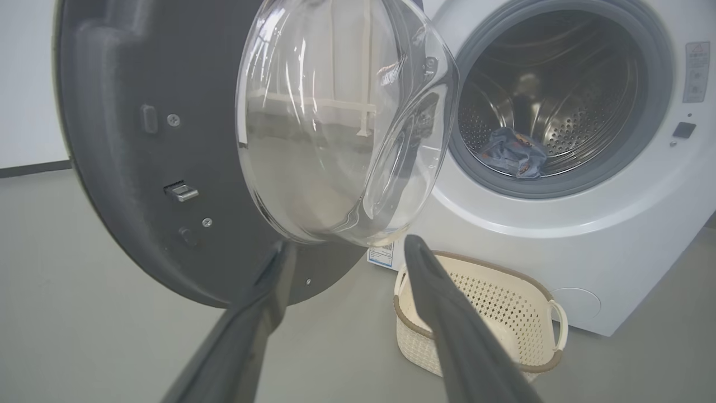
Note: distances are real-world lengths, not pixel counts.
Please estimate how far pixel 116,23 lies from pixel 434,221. Around 56.6 cm, point to point.
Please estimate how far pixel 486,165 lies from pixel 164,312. Around 76.6 cm, point to point.
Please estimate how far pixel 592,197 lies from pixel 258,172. Around 54.3 cm, point to point.
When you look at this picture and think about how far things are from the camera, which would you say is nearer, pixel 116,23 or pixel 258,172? The closer one is pixel 116,23.
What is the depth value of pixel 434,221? I'd estimate 59.1 cm.
